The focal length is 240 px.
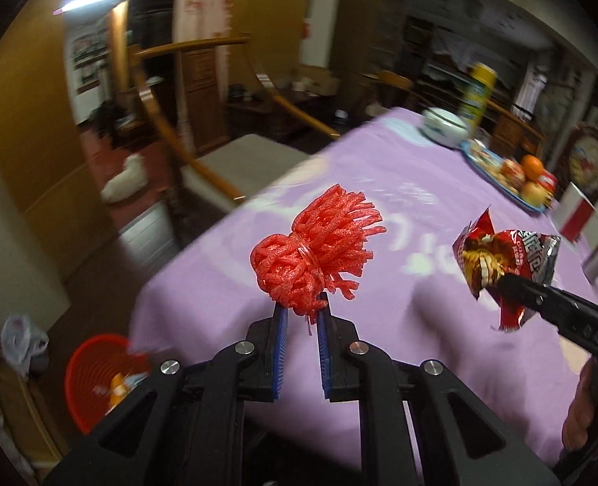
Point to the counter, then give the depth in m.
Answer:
(401, 177), 0.375 m

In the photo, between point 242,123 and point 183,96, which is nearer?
point 183,96

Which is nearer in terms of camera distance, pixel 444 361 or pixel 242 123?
pixel 444 361

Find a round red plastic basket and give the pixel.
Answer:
(90, 372)

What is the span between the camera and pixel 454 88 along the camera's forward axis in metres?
2.57

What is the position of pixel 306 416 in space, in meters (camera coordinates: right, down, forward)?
(0.005, 0.125, 0.143)

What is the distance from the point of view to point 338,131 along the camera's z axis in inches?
76.44

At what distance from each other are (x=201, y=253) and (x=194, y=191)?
1.812 ft

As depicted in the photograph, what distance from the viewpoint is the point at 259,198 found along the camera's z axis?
281mm

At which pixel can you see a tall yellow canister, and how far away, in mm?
(478, 94), 455 mm

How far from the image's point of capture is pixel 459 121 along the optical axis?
1.674 feet

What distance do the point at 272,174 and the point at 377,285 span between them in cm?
63.4

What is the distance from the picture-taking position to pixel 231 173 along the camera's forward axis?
0.77 m

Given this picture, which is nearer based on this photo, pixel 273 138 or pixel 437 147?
pixel 437 147

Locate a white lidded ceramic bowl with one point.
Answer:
(444,123)

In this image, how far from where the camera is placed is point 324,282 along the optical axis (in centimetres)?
11.0

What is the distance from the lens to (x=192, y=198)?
28.06 inches

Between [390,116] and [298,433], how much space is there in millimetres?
747

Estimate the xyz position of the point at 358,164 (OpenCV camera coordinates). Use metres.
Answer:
(0.097, -0.128, 0.373)

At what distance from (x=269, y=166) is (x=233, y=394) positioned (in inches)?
32.37

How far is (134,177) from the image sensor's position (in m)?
1.66
